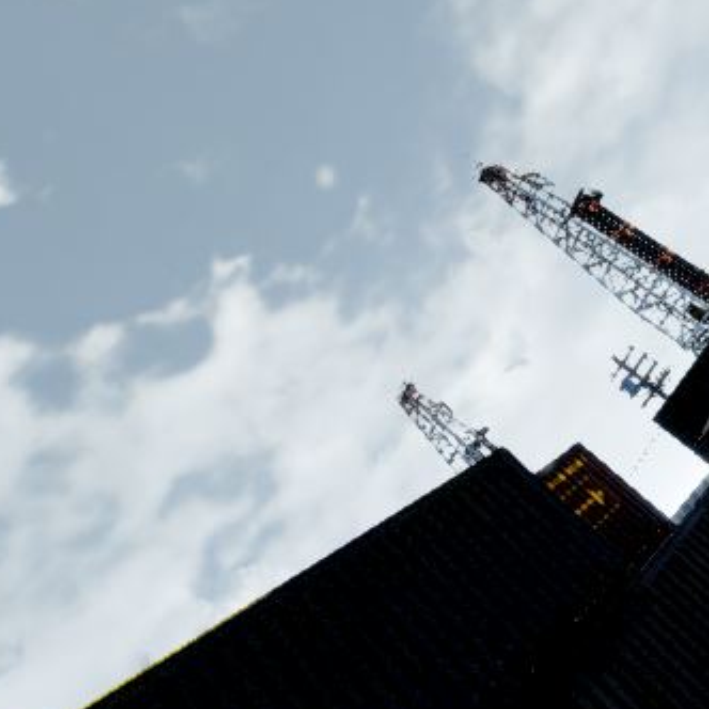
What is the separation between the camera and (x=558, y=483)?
16054 mm

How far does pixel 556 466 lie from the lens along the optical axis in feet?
54.1

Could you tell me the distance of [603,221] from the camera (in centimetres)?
5666

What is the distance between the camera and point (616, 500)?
16.2 m

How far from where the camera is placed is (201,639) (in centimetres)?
814

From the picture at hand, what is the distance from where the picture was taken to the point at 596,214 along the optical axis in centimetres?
5697

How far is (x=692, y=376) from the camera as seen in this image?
2428cm

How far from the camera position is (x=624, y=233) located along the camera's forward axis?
5559cm

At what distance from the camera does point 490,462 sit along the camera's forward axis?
11.8 metres
